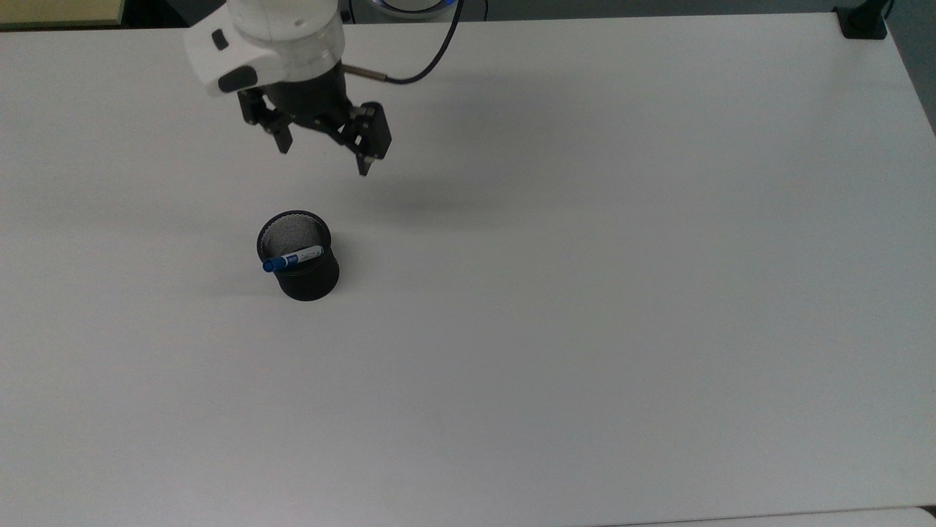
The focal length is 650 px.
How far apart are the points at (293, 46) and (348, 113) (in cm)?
11.9
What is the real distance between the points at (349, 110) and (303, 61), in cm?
9.8
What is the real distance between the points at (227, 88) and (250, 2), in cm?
8.0
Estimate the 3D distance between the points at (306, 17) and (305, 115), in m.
0.12
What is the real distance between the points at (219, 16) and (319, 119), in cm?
13.1
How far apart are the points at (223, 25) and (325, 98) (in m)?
0.10
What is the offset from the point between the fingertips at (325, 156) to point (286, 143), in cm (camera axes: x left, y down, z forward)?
4.2, -1.3, -0.6
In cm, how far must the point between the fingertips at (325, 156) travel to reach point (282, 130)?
5.3
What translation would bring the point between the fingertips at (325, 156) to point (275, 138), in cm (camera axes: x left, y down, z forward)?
5.2, -1.7, -1.5
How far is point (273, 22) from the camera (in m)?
0.49
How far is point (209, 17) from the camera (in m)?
0.54
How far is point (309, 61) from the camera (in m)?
0.54
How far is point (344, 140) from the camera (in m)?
0.65
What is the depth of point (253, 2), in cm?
47.9
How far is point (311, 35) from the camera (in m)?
0.51
